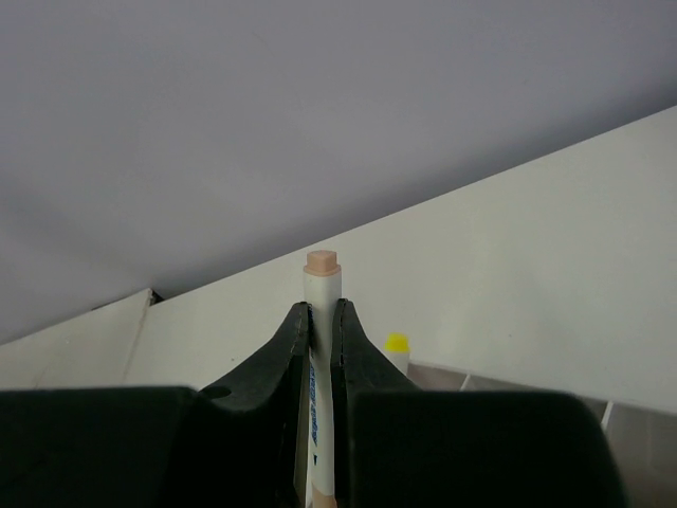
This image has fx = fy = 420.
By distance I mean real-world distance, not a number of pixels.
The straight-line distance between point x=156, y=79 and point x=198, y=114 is 3.8 centimeters.
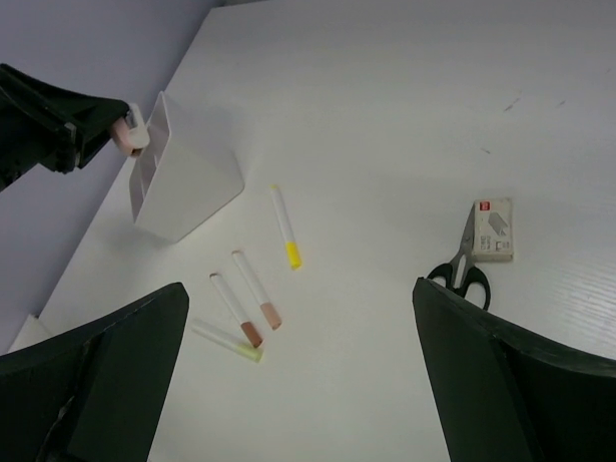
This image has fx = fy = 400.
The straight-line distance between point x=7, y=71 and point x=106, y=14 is 39.6 centimeters.
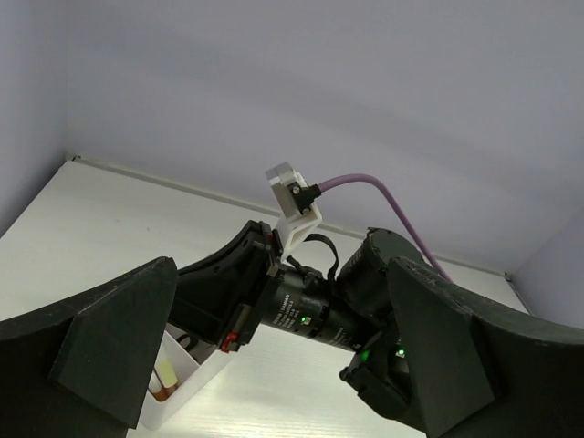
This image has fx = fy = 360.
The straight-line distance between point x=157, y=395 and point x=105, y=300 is 32.6 centimeters.
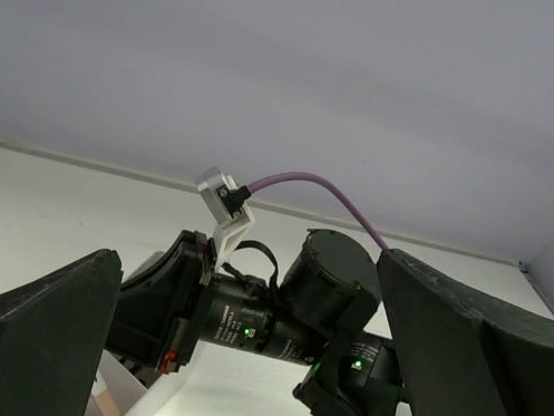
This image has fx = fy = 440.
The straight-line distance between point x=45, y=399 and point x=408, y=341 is 9.5 centimeters.
